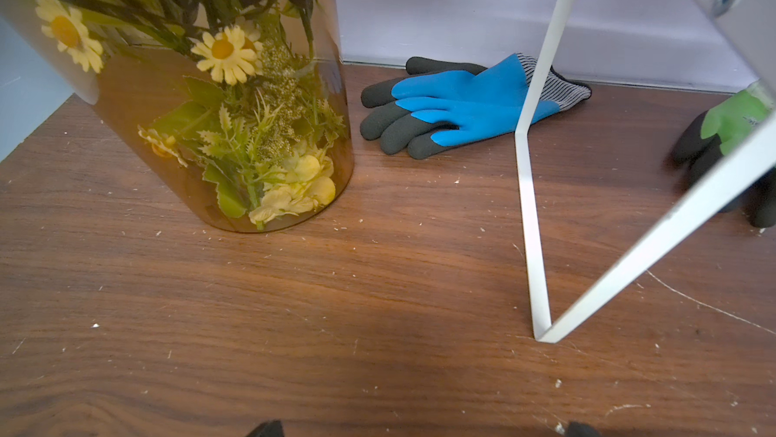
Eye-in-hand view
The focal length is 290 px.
(1) In a horizontally mirrored copy of this shot, the flower vase near x=225, y=138 sits on which side of the green glove near x=739, y=120, left or right?
Solution: right
(2) Suppose the picture is spun 180°: on which side of the green glove near x=739, y=120 does the flower vase near x=225, y=138 land, left or right?
Solution: right
(3) Would it be accurate to say the flower vase near x=225, y=138 is farther from the camera than the green glove near x=739, y=120?
Solution: no
(4) Suppose a sound pulse were emitted from the camera. Which would it hit later, the green glove near x=739, y=120 or the flower vase near x=225, y=138?
Solution: the green glove
